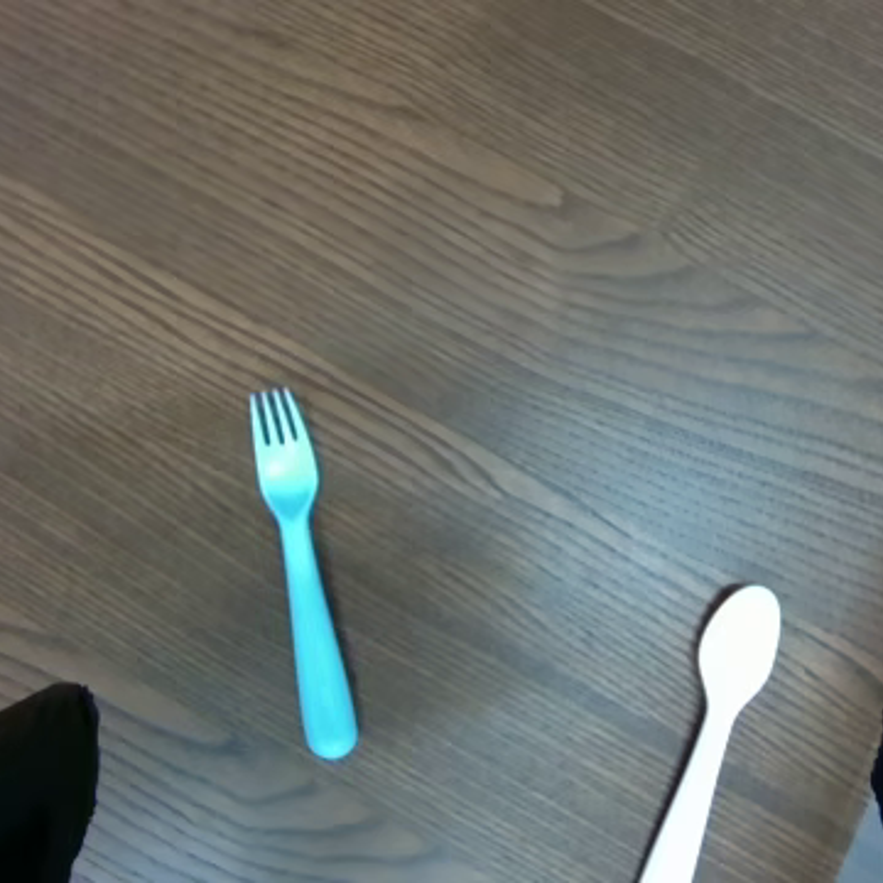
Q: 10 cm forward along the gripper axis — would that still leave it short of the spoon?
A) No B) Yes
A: B
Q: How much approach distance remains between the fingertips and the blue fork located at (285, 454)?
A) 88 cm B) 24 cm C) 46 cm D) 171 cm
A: B
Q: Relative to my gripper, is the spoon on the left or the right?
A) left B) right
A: B
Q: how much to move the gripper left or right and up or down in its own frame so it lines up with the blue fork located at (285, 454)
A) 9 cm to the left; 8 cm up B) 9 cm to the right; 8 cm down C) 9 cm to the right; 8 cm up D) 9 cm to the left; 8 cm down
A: D
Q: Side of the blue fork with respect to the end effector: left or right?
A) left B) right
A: A
